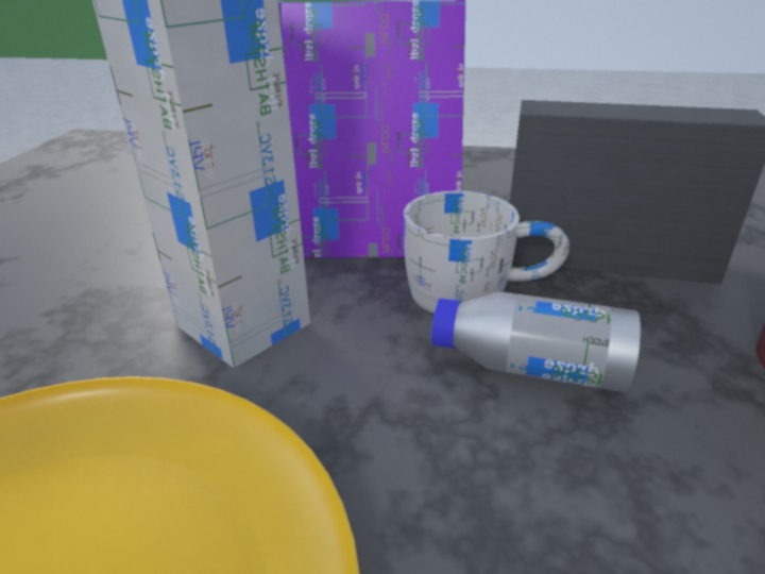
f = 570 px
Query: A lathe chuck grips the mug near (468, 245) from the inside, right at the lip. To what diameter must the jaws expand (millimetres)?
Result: 73
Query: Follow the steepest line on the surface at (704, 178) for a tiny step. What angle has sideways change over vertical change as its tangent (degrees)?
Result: 0
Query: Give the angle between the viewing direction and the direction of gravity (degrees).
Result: 58
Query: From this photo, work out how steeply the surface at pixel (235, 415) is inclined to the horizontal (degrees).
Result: 42
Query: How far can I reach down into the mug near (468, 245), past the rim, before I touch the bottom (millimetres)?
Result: 62
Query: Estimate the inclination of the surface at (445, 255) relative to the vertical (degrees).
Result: 1
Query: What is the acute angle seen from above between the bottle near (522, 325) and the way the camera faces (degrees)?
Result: 73
